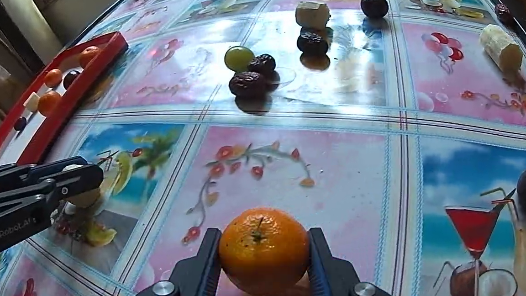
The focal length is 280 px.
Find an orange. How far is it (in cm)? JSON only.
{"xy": [264, 245], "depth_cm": 9.6}
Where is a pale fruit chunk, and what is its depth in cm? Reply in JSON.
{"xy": [312, 14], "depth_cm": 23.1}
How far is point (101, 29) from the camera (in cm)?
48.6
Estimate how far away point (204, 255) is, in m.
0.093
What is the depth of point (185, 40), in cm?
30.4
